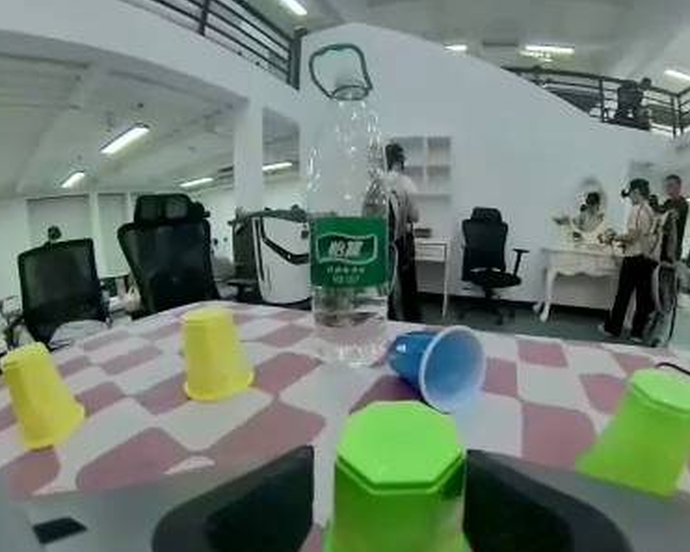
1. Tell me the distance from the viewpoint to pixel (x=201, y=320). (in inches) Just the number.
9.9
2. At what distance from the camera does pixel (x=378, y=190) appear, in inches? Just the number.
11.1
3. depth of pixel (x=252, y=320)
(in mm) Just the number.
493
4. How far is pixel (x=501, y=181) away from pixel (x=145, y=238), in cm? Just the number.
312.0
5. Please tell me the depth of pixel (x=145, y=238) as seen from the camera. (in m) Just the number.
1.421
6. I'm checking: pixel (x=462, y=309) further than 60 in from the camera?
Yes.
